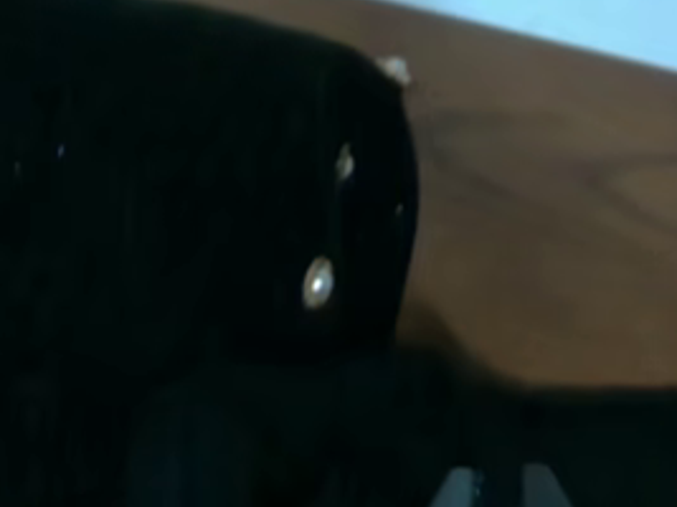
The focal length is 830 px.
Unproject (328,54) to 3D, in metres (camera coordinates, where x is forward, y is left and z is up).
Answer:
(0.462, 0.004, 0.111)

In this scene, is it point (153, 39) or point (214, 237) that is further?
point (153, 39)

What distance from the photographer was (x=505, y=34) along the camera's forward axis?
0.56 meters

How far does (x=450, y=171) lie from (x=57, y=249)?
0.23m

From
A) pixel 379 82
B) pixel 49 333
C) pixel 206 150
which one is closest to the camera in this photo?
pixel 49 333

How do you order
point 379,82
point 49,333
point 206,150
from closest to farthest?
point 49,333 → point 206,150 → point 379,82

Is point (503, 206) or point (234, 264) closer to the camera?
point (234, 264)

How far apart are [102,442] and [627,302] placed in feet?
0.95

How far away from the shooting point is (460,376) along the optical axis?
1.468ft

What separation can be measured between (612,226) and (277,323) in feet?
0.75

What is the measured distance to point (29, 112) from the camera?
43.7cm

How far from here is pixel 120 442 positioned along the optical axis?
1.230ft

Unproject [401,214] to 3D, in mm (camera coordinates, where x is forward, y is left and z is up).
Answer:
(481, -38, 23)

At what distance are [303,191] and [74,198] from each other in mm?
107

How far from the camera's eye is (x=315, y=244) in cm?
40.7

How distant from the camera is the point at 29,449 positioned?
0.38 meters

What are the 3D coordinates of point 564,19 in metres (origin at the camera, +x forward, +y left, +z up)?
(0.537, -0.153, 0.160)

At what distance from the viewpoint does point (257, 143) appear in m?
0.43

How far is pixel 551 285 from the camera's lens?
0.48m

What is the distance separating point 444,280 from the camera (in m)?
0.47

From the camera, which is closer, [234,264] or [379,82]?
[234,264]

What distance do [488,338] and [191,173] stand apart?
18.2cm

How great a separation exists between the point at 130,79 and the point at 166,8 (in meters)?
0.06
